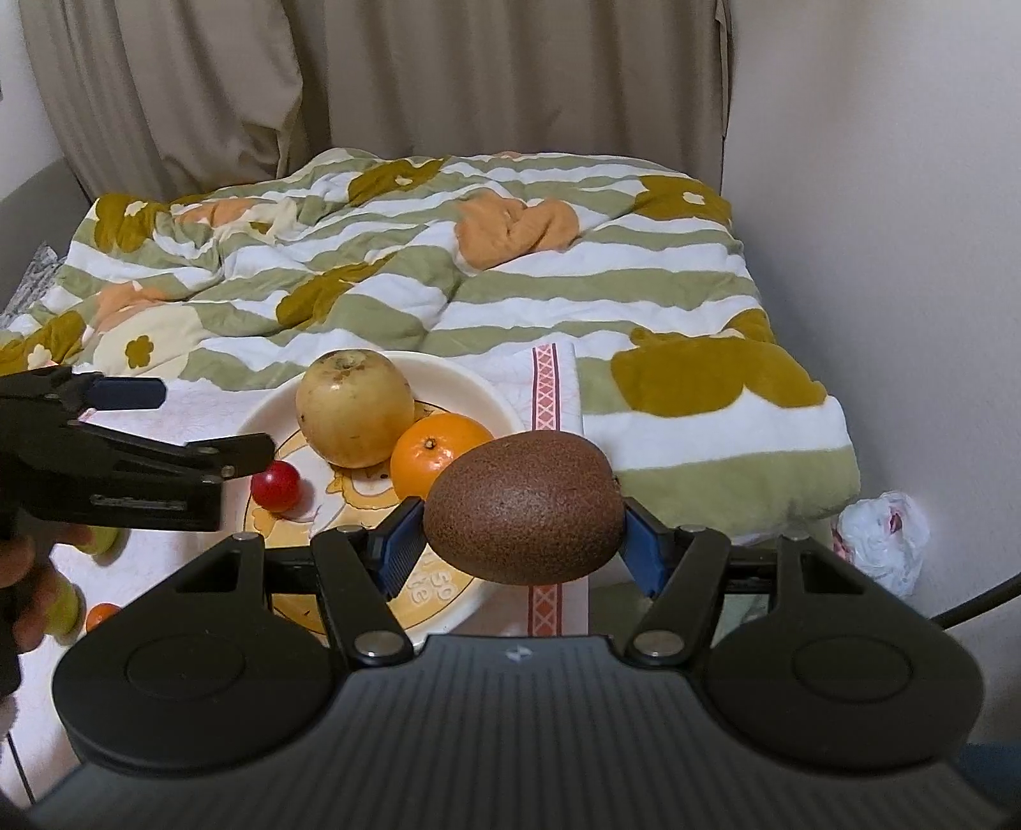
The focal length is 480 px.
What distance is there between the brown kiwi located at (529,508) and the red cherry tomato located at (274,488) (cm)? -> 19.9 cm
distance from camera to the white plastic bag located at (884,531) (cm)? -> 46.8 cm
What width must the gripper clear to close on the brown kiwi located at (529,508) (cm)? -> 5.5 cm
Taking depth into account, what's the distance between the white plastic bag located at (884,531) and the cream plate located at (345,494) (cm)? -> 62.9 cm
What's the depth to the brown kiwi located at (529,508) (cm)? -> 11.8 cm
